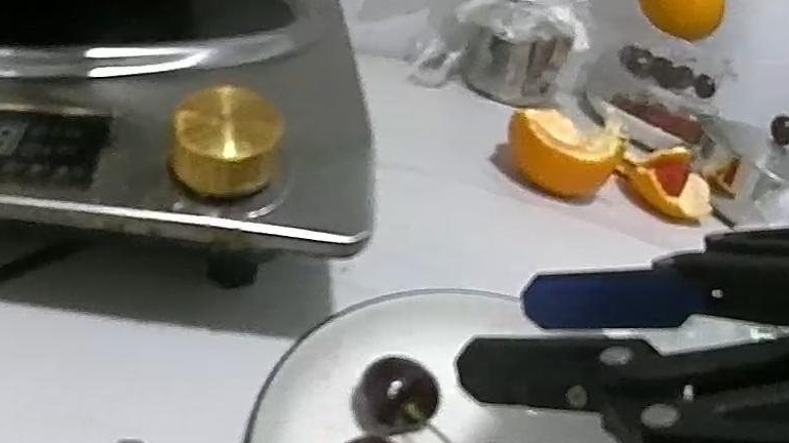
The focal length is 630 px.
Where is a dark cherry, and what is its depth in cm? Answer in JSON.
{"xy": [395, 400], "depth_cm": 21.0}
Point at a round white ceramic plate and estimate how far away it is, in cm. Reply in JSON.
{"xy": [304, 418], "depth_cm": 20.6}
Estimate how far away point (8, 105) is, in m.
0.236
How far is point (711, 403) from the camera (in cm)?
9.8
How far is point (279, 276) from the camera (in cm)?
30.2
